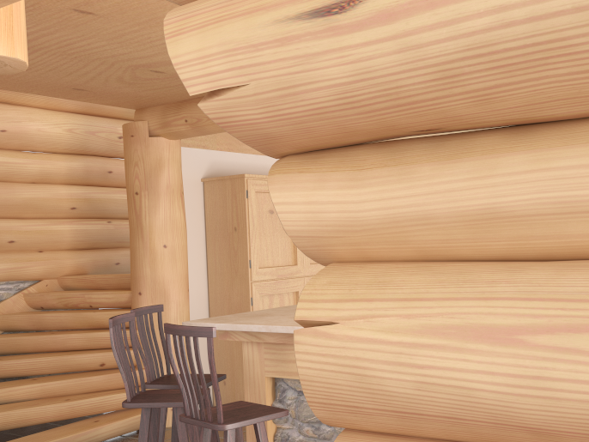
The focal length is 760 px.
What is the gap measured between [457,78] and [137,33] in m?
3.46

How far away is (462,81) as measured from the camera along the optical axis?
5.71ft

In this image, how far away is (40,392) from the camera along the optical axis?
261 inches

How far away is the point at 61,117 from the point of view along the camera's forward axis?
8.06 meters

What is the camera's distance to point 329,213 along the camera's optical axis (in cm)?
205

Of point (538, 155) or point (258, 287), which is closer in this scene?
point (538, 155)

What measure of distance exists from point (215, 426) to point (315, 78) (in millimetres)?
2121

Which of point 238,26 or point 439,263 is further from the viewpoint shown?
point 238,26

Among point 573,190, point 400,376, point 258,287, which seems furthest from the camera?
point 258,287

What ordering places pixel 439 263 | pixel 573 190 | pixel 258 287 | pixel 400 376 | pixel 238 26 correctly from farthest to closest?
pixel 258 287
pixel 238 26
pixel 439 263
pixel 400 376
pixel 573 190

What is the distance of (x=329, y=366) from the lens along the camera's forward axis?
191 cm

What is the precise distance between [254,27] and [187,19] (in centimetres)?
29

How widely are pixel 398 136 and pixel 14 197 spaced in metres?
6.29

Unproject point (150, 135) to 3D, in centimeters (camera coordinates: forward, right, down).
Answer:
(734, -137, -82)

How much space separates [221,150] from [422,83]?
6568mm

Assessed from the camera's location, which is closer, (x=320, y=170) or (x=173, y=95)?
(x=320, y=170)

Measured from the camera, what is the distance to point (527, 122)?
6.00 ft

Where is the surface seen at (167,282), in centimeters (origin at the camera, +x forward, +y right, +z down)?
(730, -121, 59)

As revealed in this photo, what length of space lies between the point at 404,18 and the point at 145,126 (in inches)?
227

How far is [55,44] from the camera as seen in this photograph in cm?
499

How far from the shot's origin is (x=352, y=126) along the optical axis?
1.98 m

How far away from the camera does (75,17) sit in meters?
4.45

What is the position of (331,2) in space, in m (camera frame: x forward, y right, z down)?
(1.88, 0.09, -0.53)
